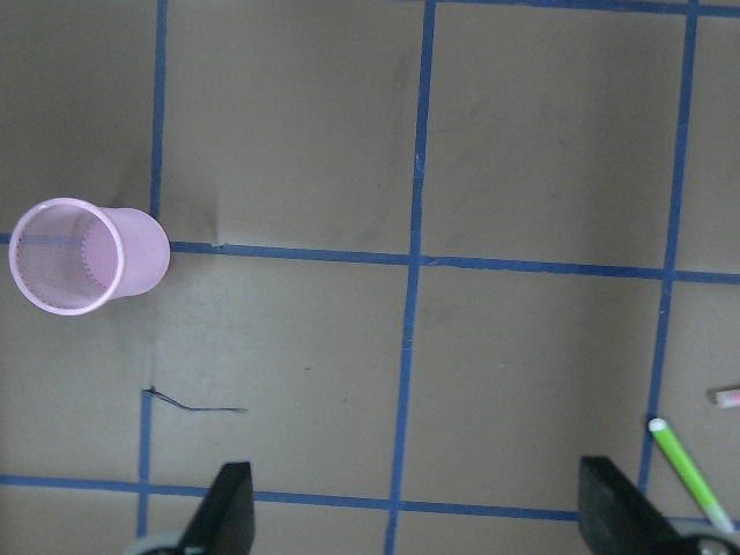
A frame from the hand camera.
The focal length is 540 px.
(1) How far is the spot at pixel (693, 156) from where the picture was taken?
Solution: Approximately 496 millimetres.
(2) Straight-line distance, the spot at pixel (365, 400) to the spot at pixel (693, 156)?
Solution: Approximately 382 millimetres.
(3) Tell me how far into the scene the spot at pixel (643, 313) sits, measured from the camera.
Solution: Approximately 509 millimetres.
